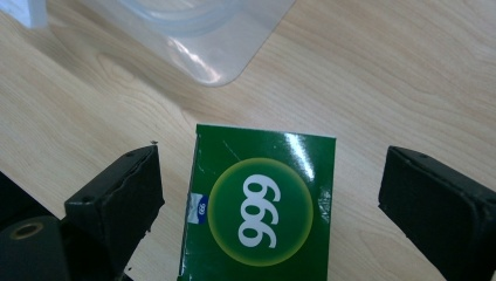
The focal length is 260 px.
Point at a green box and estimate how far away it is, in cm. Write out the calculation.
Pixel: (257, 225)
Endpoints: (188, 202), (329, 212)
Size in the image = √((329 - 188)² + (212 - 202)²) = 141 px
Physical size ≈ 7.2 cm
Depth = focal length · physical size / size in the image = 260 · 7.2 / 141 = 13.3 cm
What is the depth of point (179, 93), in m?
0.22
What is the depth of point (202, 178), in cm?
13.4
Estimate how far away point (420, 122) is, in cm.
21.0
